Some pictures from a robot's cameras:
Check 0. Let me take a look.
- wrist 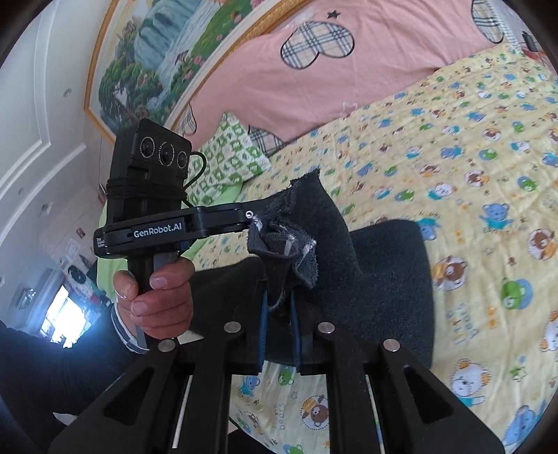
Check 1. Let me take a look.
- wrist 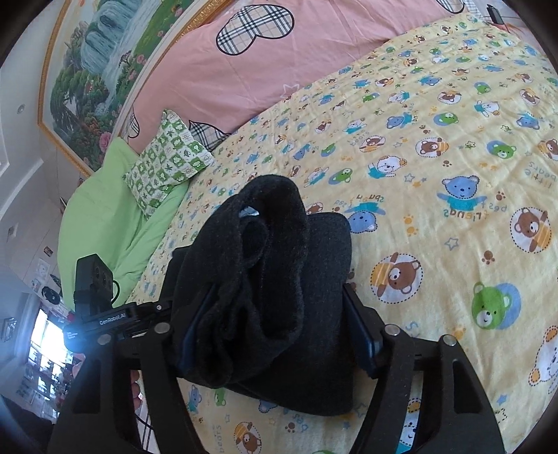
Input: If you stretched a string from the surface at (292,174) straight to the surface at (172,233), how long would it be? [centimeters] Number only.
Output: 43
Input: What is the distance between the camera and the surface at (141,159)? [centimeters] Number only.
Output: 63
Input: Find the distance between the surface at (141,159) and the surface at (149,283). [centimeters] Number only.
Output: 45
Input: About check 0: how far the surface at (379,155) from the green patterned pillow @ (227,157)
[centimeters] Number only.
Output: 50
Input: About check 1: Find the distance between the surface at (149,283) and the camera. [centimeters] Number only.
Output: 47
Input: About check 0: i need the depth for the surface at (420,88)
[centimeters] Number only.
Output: 34
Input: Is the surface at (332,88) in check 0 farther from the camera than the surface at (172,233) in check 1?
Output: no
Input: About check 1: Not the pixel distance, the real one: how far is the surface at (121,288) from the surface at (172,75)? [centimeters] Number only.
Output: 67
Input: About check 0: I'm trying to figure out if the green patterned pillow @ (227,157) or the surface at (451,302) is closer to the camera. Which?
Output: surface at (451,302)
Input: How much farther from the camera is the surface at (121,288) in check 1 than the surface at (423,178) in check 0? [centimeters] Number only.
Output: 31
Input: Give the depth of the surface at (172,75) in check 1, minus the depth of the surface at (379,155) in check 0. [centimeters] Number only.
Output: 13
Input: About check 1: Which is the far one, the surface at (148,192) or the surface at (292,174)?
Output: surface at (148,192)
